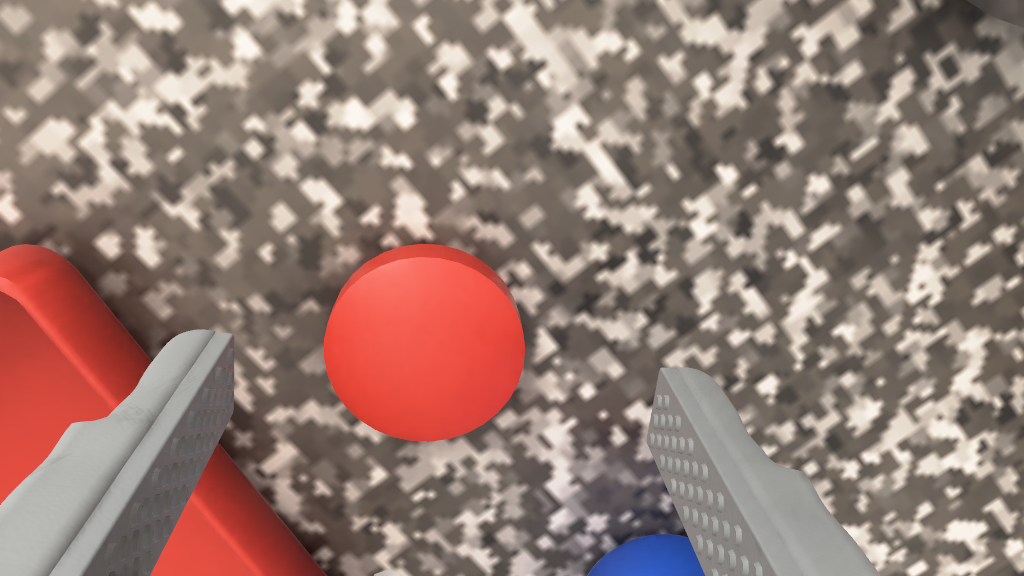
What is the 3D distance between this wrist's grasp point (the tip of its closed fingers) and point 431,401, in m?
0.02

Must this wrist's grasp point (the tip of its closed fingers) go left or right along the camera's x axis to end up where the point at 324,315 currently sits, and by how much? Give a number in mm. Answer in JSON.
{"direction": "left", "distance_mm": 30}

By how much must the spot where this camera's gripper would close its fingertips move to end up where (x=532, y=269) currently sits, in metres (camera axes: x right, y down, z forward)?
(0.017, -0.024, 0.027)

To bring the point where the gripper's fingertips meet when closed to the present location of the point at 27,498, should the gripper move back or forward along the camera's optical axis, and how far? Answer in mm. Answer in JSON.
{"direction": "back", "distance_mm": 63}

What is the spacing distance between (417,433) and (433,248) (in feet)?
0.14

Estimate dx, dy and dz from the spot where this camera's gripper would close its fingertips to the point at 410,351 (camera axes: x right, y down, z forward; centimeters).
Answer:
(-0.9, -0.6, 1.6)

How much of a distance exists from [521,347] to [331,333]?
0.04 meters

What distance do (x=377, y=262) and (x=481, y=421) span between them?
0.04 m

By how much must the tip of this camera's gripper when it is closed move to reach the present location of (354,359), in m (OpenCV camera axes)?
(-0.022, -0.004, 0.018)

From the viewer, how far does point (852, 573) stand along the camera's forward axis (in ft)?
0.36

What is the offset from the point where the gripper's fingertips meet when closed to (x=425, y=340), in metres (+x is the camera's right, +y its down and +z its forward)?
(-0.006, -0.009, 0.015)

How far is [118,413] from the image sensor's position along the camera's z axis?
0.13 meters

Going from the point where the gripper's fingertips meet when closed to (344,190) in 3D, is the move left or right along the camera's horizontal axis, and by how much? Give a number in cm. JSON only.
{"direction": "left", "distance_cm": 2.4}

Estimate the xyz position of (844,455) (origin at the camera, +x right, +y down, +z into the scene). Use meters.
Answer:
(0.084, 0.042, 0.216)

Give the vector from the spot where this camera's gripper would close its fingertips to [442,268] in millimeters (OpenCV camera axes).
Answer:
(-2, -24, 14)

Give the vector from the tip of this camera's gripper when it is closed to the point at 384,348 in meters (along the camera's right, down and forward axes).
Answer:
(-0.015, -0.007, 0.016)

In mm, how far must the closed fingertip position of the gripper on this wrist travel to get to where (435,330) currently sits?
19

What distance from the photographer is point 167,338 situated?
0.636 feet

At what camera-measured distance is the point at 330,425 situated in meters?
0.20

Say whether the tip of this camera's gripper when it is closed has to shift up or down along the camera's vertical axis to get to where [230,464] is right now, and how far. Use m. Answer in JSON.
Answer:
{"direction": "down", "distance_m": 0.021}
